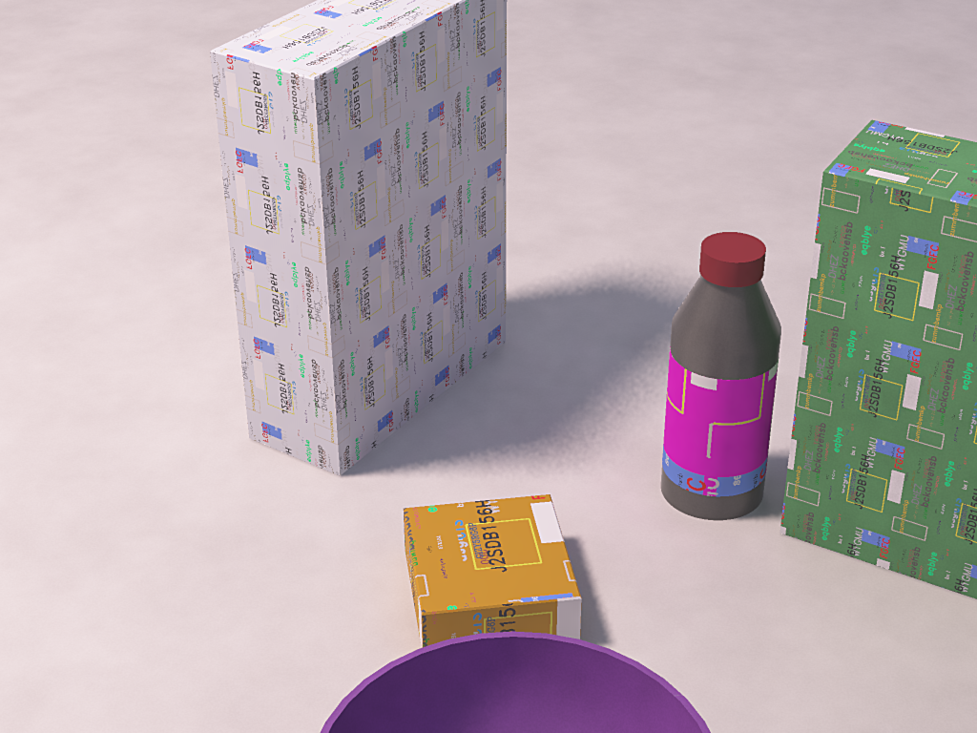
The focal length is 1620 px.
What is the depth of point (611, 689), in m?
0.639
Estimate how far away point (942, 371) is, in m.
0.708
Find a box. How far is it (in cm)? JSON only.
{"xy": [363, 213], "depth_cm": 78.4}
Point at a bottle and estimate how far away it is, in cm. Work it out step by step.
Location: (721, 384)
Opposite edges: (712, 520), (733, 232)
Span in the image = √((733 − 712)² + (520 − 232)²) = 289 px
True span ≈ 14.6 cm
Distance = focal length × true span ÷ span in the image = 1620 × 14.6 ÷ 289 = 81.8 cm
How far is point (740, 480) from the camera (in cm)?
79.7
